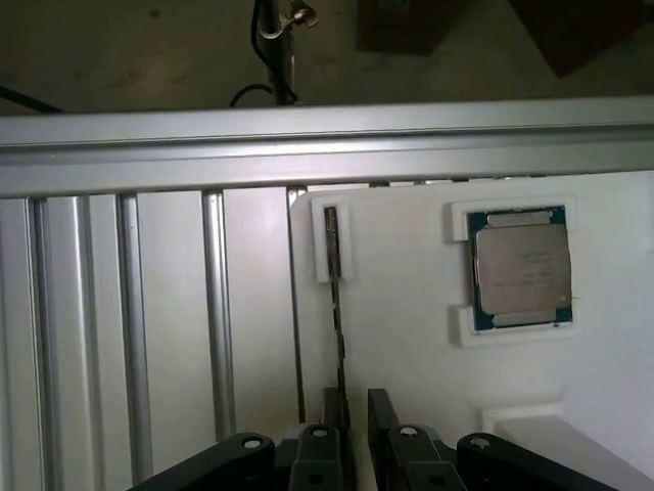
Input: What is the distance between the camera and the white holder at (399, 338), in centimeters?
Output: 18.6 centimeters
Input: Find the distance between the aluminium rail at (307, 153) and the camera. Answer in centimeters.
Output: 19.2 centimeters
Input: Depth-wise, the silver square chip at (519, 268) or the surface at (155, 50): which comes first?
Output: the silver square chip at (519, 268)
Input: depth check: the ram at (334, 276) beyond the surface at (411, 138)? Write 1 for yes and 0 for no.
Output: 0
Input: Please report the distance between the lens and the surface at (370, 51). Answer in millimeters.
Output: 1059 millimeters
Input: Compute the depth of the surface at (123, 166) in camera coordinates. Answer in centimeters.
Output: 18.6 centimeters
